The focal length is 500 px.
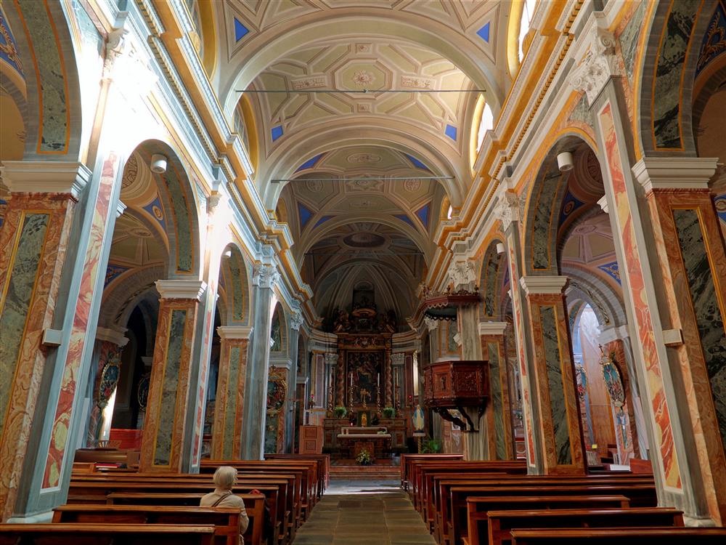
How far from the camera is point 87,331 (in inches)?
187

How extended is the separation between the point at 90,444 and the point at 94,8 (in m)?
13.4

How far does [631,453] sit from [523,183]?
9846 millimetres

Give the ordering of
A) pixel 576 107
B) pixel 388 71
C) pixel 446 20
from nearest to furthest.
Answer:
pixel 576 107
pixel 446 20
pixel 388 71

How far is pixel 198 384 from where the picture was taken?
7832 millimetres

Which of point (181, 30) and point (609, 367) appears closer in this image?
point (181, 30)

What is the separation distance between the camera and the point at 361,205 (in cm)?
1778

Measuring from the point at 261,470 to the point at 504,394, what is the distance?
532 cm

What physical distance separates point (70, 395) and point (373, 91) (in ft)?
26.0

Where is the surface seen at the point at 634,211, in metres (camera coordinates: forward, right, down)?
(4.65, 2.50, -0.57)

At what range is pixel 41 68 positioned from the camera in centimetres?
470

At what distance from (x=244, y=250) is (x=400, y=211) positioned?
7753 mm

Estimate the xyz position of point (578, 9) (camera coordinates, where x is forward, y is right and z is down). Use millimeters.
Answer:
(5770, 2465, -3005)

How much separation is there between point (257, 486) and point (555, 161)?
5884 mm

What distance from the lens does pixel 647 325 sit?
448cm

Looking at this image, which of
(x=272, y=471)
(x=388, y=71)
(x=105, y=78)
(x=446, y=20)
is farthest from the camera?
(x=388, y=71)

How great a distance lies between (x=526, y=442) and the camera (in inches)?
304

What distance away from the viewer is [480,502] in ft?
13.1

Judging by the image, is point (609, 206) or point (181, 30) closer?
point (609, 206)

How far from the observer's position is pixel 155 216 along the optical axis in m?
9.92

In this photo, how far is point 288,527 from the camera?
6172 mm

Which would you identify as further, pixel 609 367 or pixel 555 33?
pixel 609 367

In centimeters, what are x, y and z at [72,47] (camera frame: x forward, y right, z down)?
(468, -270, -209)
